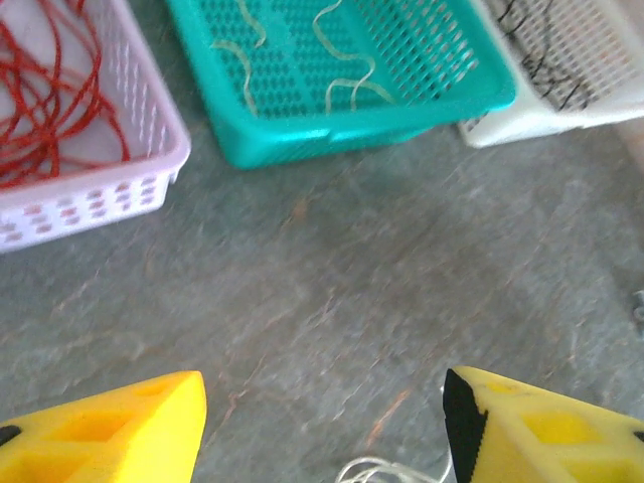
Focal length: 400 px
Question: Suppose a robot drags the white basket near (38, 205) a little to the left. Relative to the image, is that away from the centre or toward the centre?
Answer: away from the centre

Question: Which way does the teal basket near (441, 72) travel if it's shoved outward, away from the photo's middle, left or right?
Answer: right

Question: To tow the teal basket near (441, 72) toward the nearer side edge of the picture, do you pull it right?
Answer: yes

